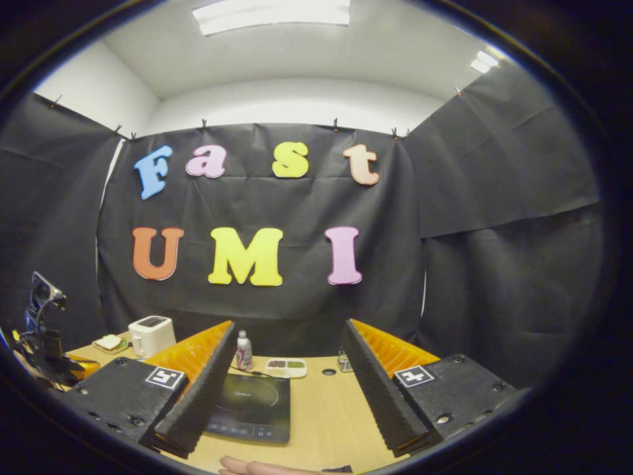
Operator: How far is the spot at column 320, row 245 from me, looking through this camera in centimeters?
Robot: 103.1 centimeters.
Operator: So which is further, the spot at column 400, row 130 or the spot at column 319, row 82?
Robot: That would be the spot at column 319, row 82.
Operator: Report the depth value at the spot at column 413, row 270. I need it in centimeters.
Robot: 101.9 centimeters.
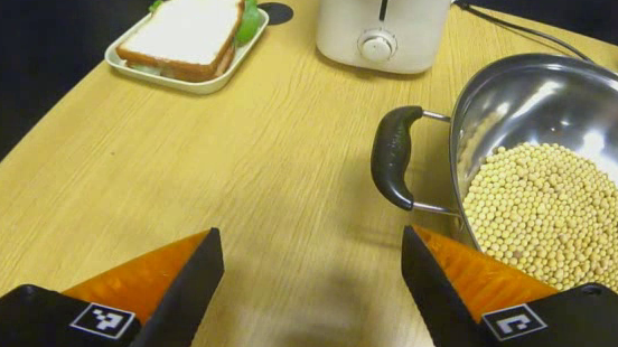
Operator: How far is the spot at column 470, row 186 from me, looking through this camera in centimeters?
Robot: 23.5 centimeters.
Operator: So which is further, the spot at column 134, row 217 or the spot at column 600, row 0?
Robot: That would be the spot at column 600, row 0.
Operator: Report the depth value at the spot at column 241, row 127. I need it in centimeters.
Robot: 26.5 centimeters.
